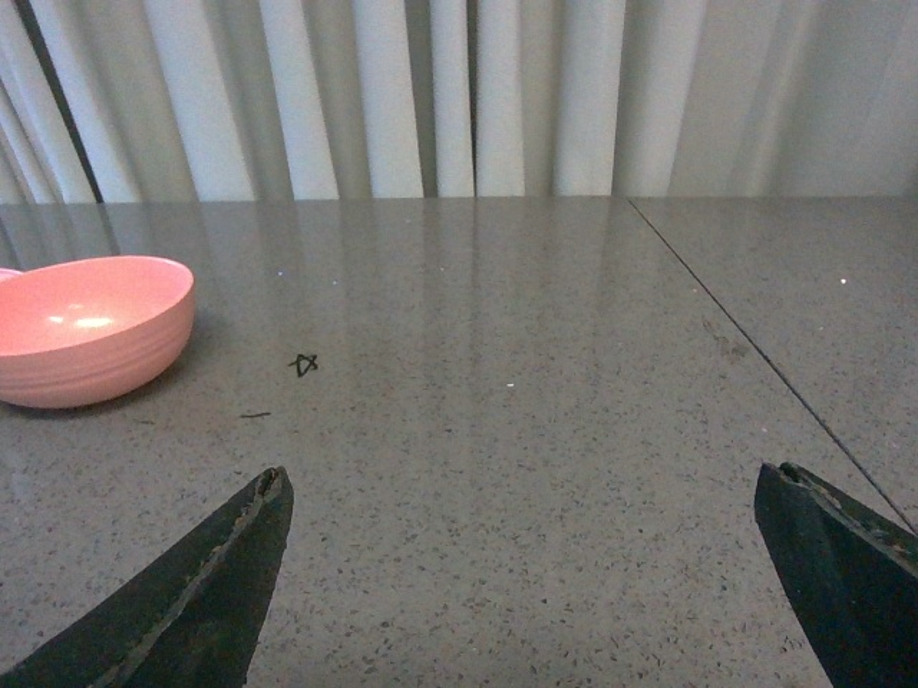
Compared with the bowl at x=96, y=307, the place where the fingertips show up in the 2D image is lower.
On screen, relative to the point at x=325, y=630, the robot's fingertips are higher.
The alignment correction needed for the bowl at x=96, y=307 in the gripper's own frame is 27 centimetres to the left and 10 centimetres down.
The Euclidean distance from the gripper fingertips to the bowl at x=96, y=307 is 40 centimetres.
